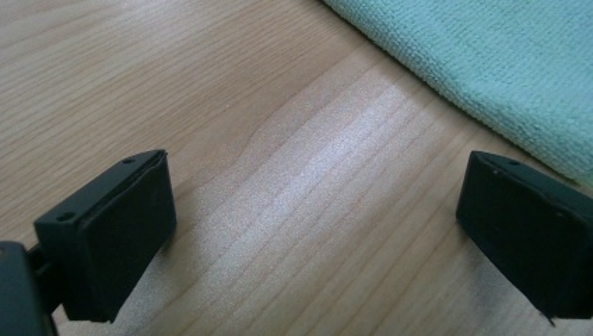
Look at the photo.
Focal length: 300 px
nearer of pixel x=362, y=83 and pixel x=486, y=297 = pixel x=486, y=297
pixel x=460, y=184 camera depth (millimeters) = 103
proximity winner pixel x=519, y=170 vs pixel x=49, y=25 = pixel x=519, y=170
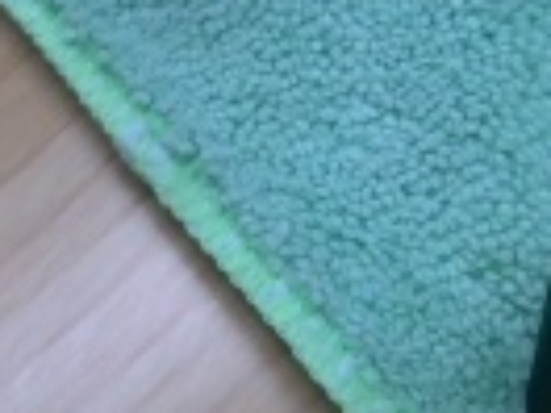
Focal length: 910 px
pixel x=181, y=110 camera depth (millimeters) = 112
